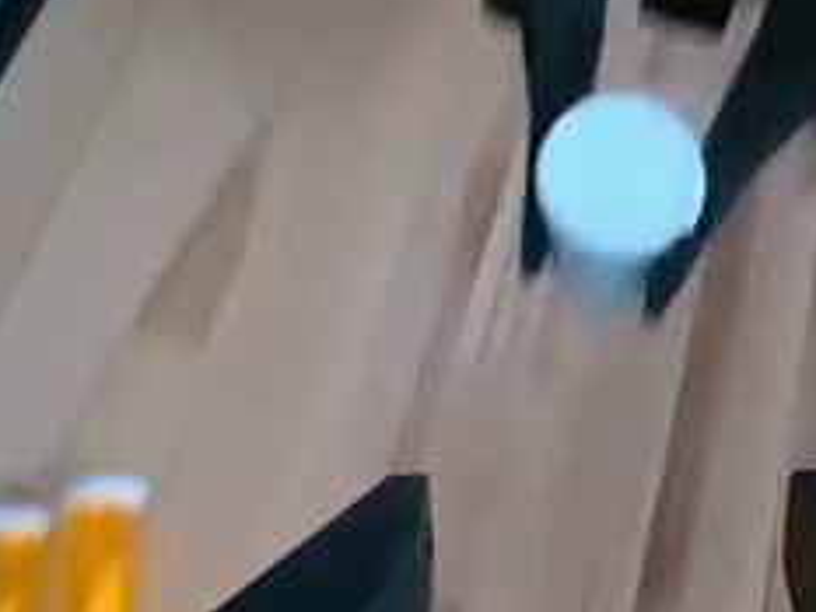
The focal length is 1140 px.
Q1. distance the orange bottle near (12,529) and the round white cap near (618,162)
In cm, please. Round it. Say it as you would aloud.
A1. Twenty-nine centimetres

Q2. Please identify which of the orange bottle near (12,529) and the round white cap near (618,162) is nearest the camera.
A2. The round white cap

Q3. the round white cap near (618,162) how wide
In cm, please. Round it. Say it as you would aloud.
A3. Three centimetres

